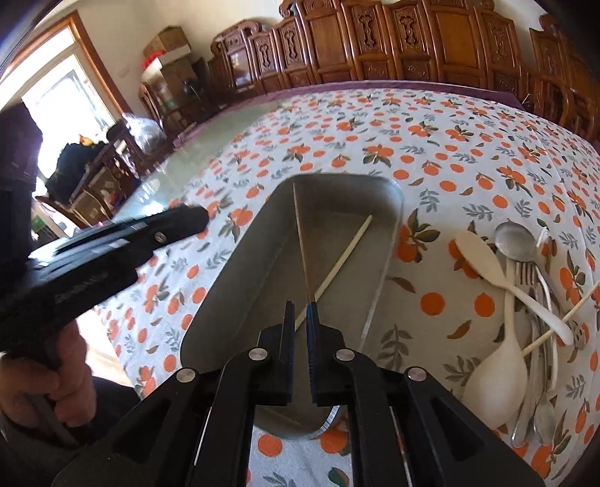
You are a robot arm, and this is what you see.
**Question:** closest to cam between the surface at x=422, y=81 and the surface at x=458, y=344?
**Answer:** the surface at x=458, y=344

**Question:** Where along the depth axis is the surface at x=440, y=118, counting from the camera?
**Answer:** about 32.2 cm

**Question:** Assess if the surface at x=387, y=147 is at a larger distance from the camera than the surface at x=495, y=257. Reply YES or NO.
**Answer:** YES

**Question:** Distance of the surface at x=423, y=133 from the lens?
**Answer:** about 30.2 cm

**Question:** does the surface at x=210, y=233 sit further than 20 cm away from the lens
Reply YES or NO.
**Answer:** YES

